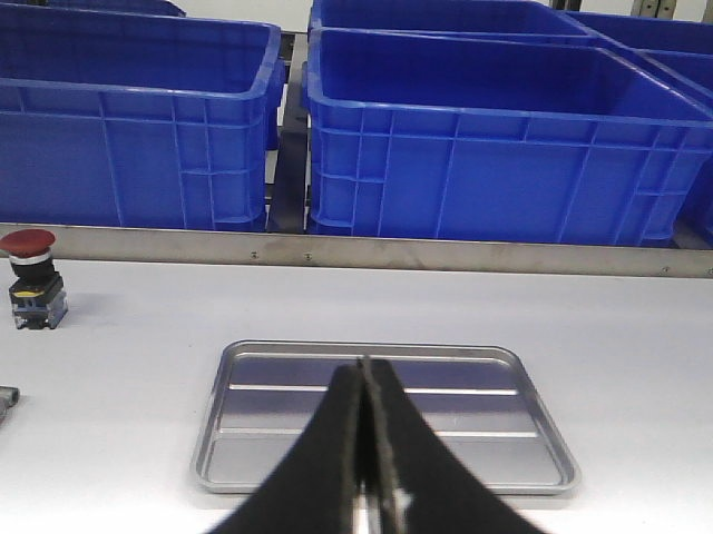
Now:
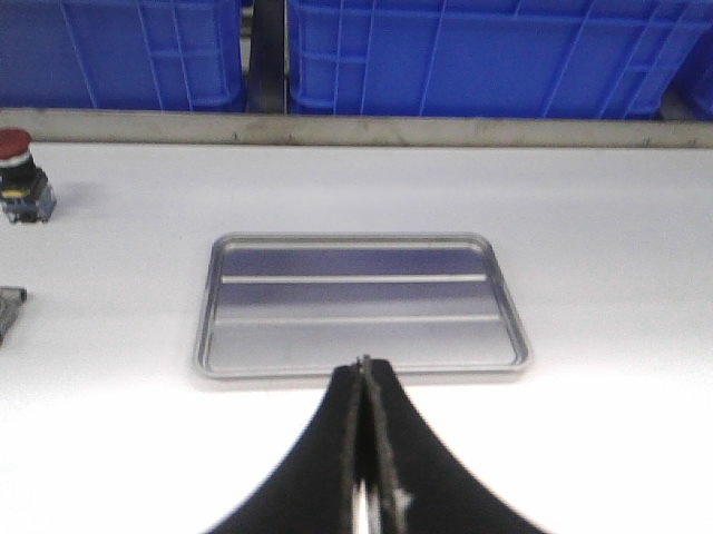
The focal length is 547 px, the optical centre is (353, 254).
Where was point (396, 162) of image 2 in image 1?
[413, 282]
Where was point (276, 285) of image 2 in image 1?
[289, 393]
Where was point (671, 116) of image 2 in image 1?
[685, 244]
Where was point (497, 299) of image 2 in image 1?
[532, 415]
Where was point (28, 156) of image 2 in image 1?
[48, 257]
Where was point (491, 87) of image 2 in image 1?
[505, 211]
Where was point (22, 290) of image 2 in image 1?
[15, 390]
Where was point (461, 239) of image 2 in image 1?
[487, 352]
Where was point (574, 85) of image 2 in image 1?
[586, 211]
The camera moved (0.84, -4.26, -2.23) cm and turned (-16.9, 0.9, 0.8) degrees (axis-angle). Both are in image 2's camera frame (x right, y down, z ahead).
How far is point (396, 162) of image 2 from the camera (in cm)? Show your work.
Same point in image 1: (413, 282)
Lens distortion: small
Without the rotation = (413, 282) rotated by (16.9, -0.9, -0.8) degrees = (405, 117)
Shift in y = 117 - 162 = -45 px
Pixels from centre = 117 - 254 = -137 px
Depth = (focal length · move down - pixels from centre · move ahead) / shift = (547 · (-4.26) - (-137) · (-2.23)) / (-45) = (-2330.22 - 305.51) / (-45) = -2635.73 / (-45) = 58.6 cm
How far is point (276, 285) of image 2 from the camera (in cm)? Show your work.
Same point in image 1: (289, 393)
Lens distortion: small
Without the rotation = (289, 393) rotated by (16.9, -0.9, -0.8) degrees = (283, 230)
Shift in y = 230 - 285 = -55 px
Pixels from centre = 230 - 254 = -24 px
Depth = (focal length · move down - pixels from centre · move ahead) / shift = (547 · (-4.26) - (-24) · (-2.23)) / (-55) = (-2330.22 - 53.52) / (-55) = -2383.74 / (-55) = 43.3 cm
